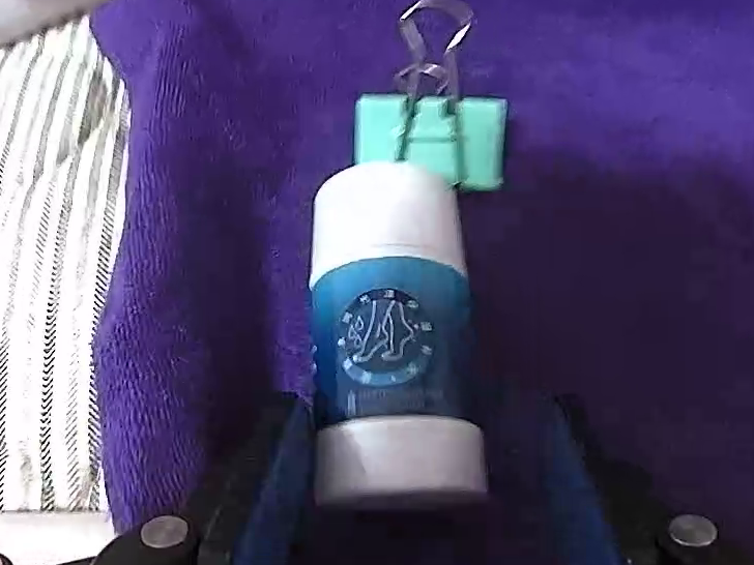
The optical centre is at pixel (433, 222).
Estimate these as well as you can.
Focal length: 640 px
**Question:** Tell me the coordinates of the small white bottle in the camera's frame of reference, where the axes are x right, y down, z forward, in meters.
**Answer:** [-0.005, 0.036, 0.115]

